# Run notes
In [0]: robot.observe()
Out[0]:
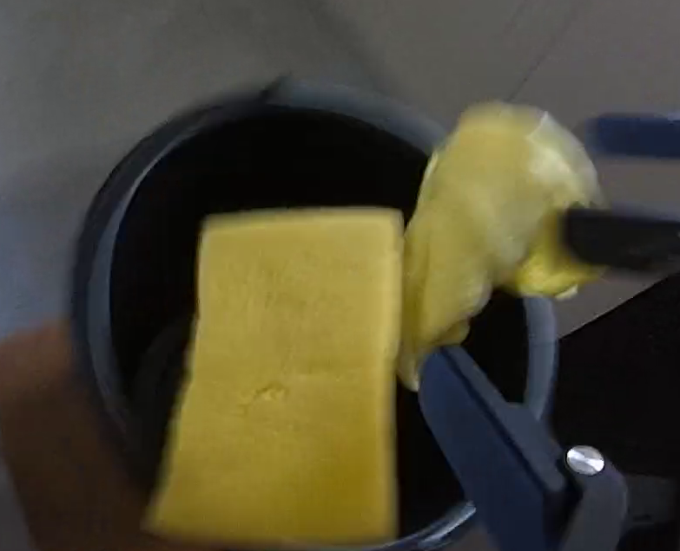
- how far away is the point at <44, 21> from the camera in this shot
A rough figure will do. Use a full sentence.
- The camera sees the point at <44, 21> at a depth of 102 centimetres.
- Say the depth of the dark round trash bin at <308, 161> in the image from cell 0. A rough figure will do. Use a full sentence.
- The z-distance from the camera to the dark round trash bin at <308, 161> in the image from cell 0 is 31 centimetres.
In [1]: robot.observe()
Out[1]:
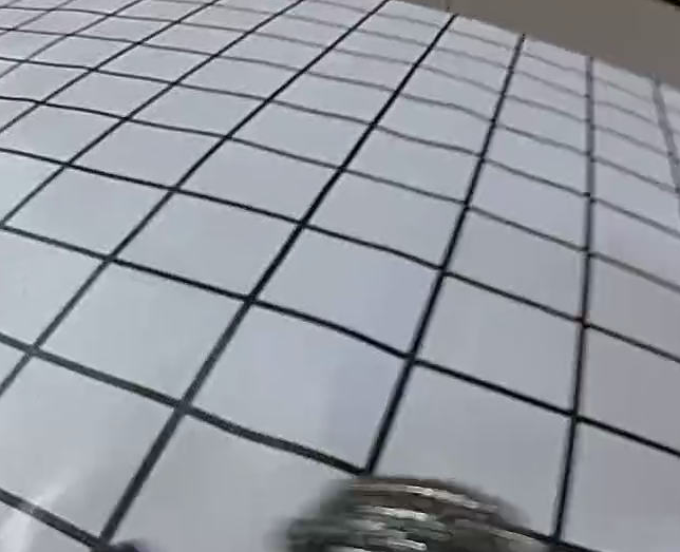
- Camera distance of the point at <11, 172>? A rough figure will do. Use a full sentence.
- Seen from the camera, the point at <11, 172> lies at a depth of 22 centimetres.
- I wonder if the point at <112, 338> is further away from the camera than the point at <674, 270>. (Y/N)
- N.
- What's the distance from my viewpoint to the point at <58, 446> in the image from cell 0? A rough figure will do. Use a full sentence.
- The camera sees the point at <58, 446> in the image from cell 0 at a depth of 37 centimetres.
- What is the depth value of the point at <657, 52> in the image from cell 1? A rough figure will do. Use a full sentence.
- The point at <657, 52> in the image from cell 1 sits 128 centimetres from the camera.
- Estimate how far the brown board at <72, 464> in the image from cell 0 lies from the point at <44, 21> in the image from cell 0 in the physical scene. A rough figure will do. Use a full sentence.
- The point at <44, 21> in the image from cell 0 and the brown board at <72, 464> in the image from cell 0 sit about 112 centimetres from each other.
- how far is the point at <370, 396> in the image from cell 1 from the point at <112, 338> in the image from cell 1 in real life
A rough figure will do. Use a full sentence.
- The real-world distance between the point at <112, 338> in the image from cell 1 and the point at <370, 396> in the image from cell 1 is approximately 7 centimetres.
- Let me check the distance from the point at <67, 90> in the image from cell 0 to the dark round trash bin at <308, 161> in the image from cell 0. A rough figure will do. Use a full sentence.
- The segment joining the point at <67, 90> in the image from cell 0 and the dark round trash bin at <308, 161> in the image from cell 0 has a length of 92 centimetres.
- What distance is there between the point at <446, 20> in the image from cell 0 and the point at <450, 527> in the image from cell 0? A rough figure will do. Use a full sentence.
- The Euclidean distance from the point at <446, 20> in the image from cell 0 to the point at <450, 527> in the image from cell 0 measures 101 centimetres.
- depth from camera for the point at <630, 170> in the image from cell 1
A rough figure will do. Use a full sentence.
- The distance between the camera and the point at <630, 170> in the image from cell 1 comes out to 27 centimetres.
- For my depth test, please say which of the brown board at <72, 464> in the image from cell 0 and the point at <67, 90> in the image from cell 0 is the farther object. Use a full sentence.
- Of the pair the brown board at <72, 464> in the image from cell 0 and the point at <67, 90> in the image from cell 0, the one farther out is the point at <67, 90> in the image from cell 0.
